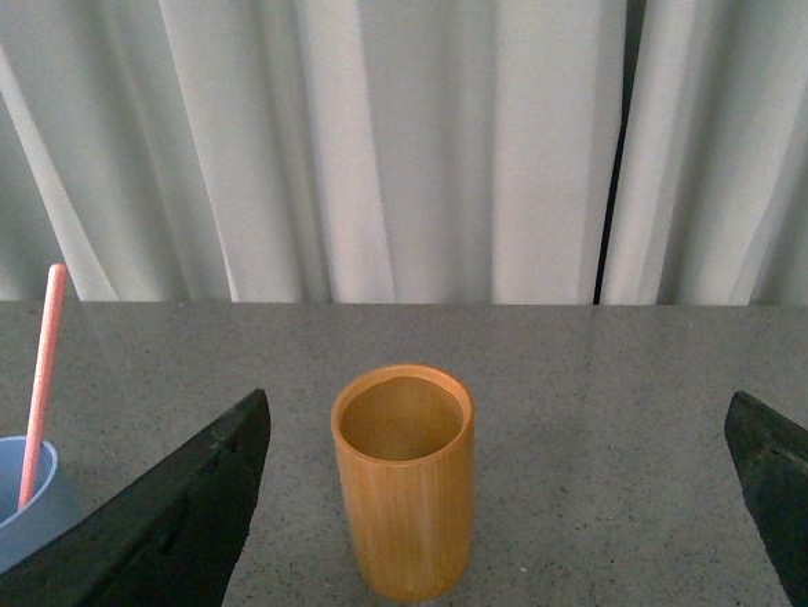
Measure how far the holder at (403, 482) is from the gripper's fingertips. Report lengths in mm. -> Approximately 200 mm
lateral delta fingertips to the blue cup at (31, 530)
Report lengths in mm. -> Left: 229 mm
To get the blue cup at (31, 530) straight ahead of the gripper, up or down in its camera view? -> Down
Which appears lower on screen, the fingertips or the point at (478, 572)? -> The point at (478, 572)
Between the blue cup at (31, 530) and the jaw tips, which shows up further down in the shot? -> The blue cup at (31, 530)
